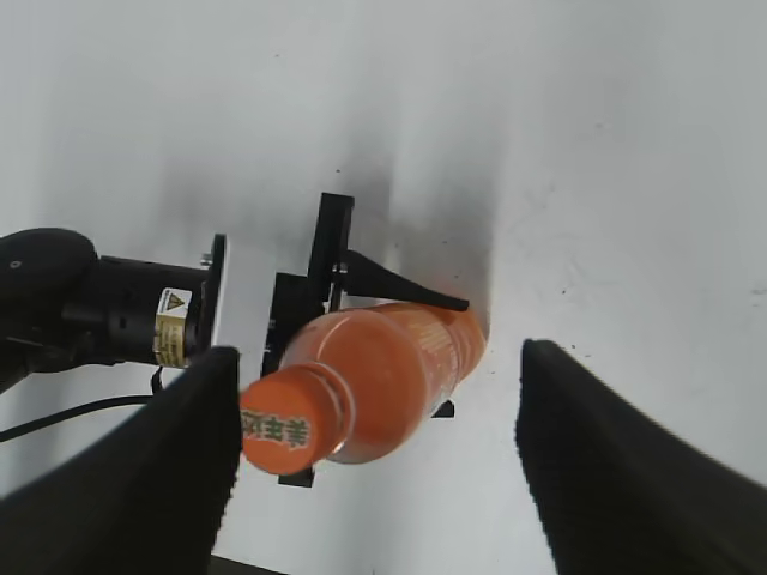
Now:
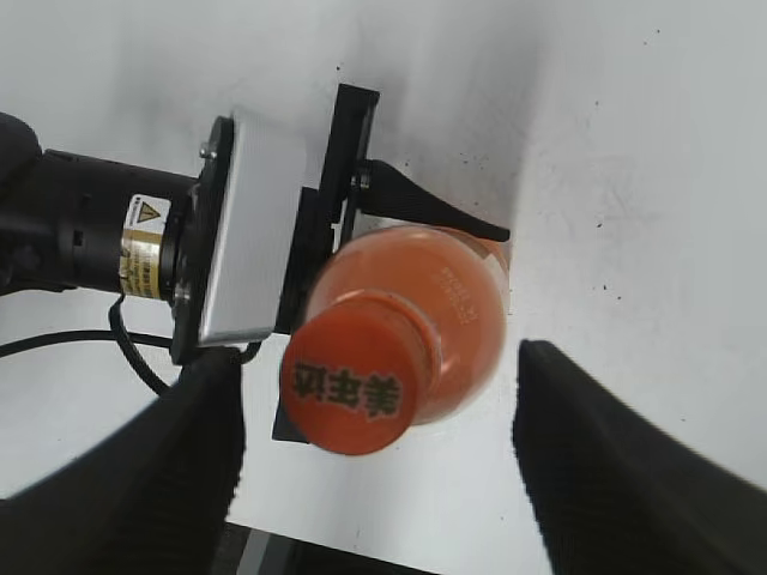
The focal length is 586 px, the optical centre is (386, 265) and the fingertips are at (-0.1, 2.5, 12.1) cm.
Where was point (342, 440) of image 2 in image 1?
[274, 464]
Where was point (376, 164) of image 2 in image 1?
[352, 254]
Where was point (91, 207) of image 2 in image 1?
[133, 299]
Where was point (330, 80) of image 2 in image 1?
[330, 181]
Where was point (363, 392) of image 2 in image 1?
[285, 430]
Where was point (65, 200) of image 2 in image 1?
[113, 295]
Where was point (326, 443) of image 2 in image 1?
[262, 464]
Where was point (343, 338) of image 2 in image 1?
[272, 392]
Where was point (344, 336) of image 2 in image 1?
[272, 390]
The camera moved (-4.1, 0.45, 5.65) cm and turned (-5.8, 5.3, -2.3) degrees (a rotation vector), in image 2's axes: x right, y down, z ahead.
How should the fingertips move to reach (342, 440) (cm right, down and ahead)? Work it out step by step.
In image 1: (274, 464)
Lens distortion: small
Without the rotation = (274, 464) rotated by (5.8, -5.3, 2.3) degrees = (214, 398)
Parallax in x = 214 − 342 = -128 px
Pixels from centre = 214 − 386 = -172 px
Depth = (focal length × move right − pixels from centre × move ahead) / parallax = (586 × (-4.1) − (-172) × 5.65) / (-128) = (-2402.6 − (-971.8)) / (-128) = -1430.8 / (-128) = 11.2 cm
Right of the camera = (x − centre x) × depth / focal length = (342 − 386) × 11.2 / 586 = -0.8 cm
Down from the camera = (y − centre y) × depth / focal length = (440 − 265) × 11.2 / 586 = 3.3 cm
From the fingertips = (right, down, depth) − fingertips = (-0.8, 3.3, 11.2) − (-0.1, 2.5, 12.1) = (-0.7, 0.8, -0.9) cm
If I closed now, would that point be between the fingertips? yes
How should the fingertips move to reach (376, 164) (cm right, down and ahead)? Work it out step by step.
In image 1: (352, 254)
Lens distortion: small
Without the rotation = (352, 254) rotated by (5.8, -5.3, 2.3) degrees = (298, 191)
Parallax in x = 298 − 376 = -78 px
Pixels from centre = 298 − 386 = -88 px
Depth = (focal length × move right − pixels from centre × move ahead) / parallax = (586 × (-4.1) − (-88) × 5.65) / (-78) = (-2402.6 − (-497.2)) / (-78) = -1905.4 / (-78) = 24.4 cm
Right of the camera = (x − centre x) × depth / focal length = (376 − 386) × 24.4 / 586 = -0.4 cm
Down from the camera = (y − centre y) × depth / focal length = (164 − 265) × 24.4 / 586 = -4.2 cm
From the fingertips = (right, down, depth) − fingertips = (-0.4, -4.2, 24.4) − (-0.1, 2.5, 12.1) = (-0.3, -6.7, 12.3) cm
If I closed now, would that point be between the fingertips? no
